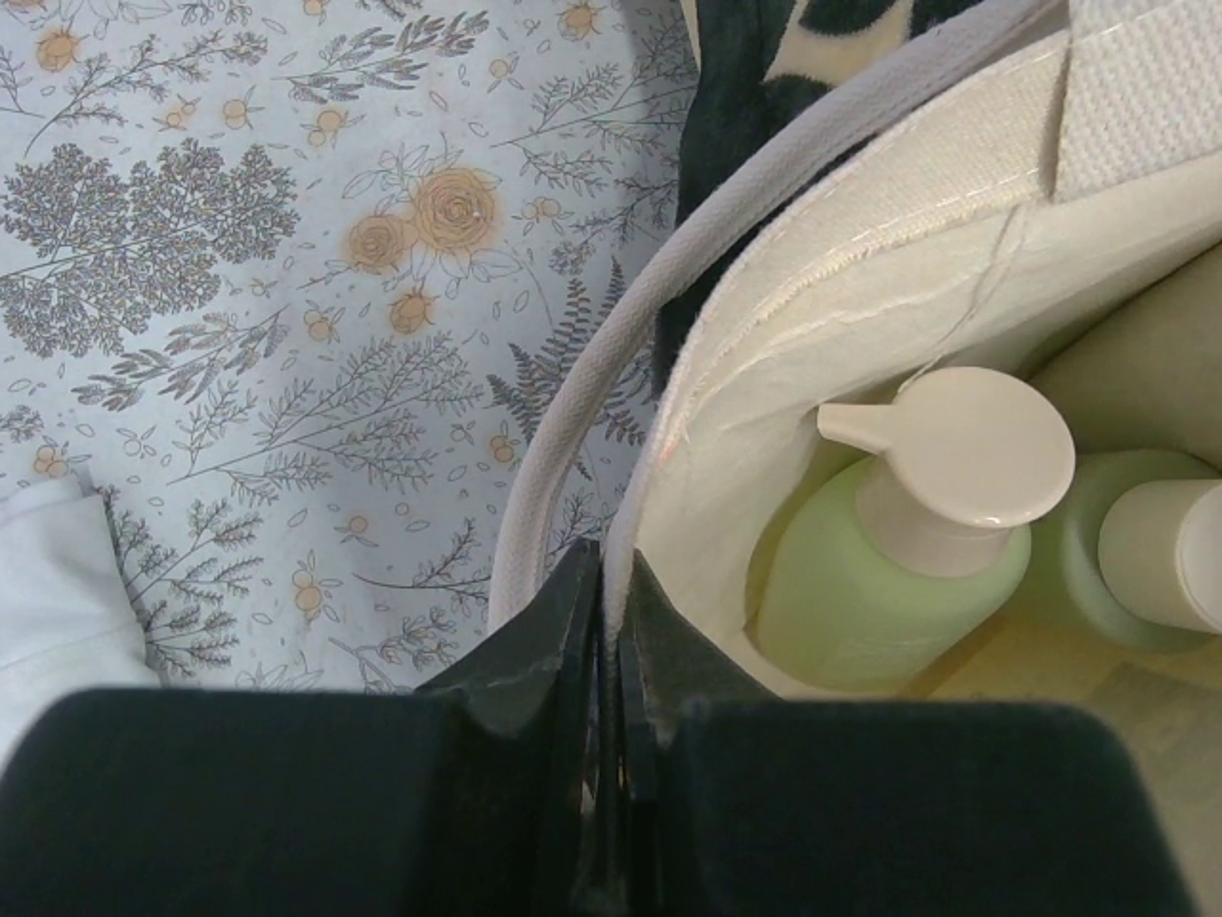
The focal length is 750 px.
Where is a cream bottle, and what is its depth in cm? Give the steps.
Position in the image: (909, 545)
Edges: (810, 499), (1025, 565)
Size in pixels = √((1025 - 810)² + (565 - 499)²) = 225 px
Real size ≈ 6.8 cm
Depth = focal length · real size / size in pixels = 750 · 6.8 / 225 = 22.7 cm
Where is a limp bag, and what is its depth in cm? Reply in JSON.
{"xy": [1037, 176], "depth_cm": 12.4}
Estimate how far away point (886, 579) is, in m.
0.23
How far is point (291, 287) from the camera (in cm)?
36.3
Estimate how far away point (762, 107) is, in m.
0.26
